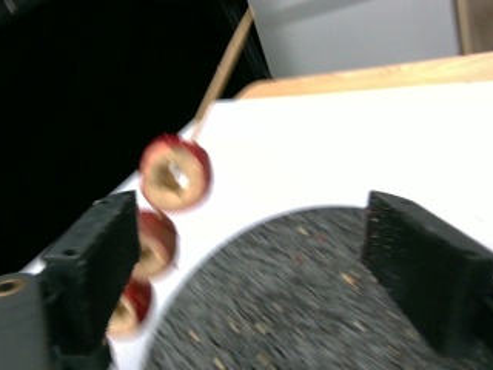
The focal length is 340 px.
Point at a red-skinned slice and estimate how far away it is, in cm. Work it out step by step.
Pixel: (157, 230)
Opposite edges: (153, 276), (158, 212)
Span in the image = √((158 − 153)² + (276 − 212)²) = 64 px
Physical span ≈ 2.8 cm
Depth = focal length × physical span / span in the image = 340 × 2.8 / 64 = 14.9 cm
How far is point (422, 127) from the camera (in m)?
0.304
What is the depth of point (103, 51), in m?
1.268
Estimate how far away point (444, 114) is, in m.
0.300
